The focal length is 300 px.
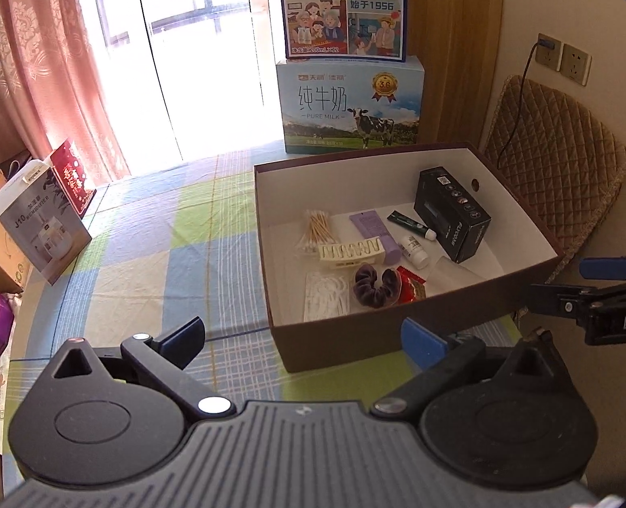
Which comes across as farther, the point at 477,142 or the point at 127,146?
the point at 127,146

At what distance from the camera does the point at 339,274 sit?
38.6 centimetres

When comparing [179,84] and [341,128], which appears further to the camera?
[179,84]

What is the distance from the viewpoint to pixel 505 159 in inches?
27.70

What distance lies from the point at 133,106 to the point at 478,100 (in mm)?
1590

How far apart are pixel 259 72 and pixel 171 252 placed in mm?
1397

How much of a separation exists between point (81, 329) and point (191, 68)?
4.916 feet

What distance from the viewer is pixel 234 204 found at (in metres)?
0.530

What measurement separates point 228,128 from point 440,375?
1.837 m

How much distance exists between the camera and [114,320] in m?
0.376

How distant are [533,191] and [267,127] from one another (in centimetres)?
150.0

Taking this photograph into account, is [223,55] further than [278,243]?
Yes

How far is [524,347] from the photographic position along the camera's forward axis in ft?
0.248

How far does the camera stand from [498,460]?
0.038m

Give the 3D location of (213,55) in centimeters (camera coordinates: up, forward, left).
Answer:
(106.7, 130.3, 52.7)

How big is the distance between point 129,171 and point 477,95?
159.3 cm

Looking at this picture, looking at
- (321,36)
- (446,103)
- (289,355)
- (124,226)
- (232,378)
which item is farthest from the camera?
(446,103)

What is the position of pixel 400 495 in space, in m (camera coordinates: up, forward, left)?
(-0.041, 0.037, -0.015)

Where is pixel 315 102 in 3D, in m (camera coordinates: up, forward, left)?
(0.292, 0.532, -0.006)

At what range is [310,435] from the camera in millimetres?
53

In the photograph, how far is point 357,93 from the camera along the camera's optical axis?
0.502 meters

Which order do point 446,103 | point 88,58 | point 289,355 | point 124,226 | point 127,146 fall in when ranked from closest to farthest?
point 289,355 < point 124,226 < point 446,103 < point 88,58 < point 127,146

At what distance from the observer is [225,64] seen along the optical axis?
1360 mm
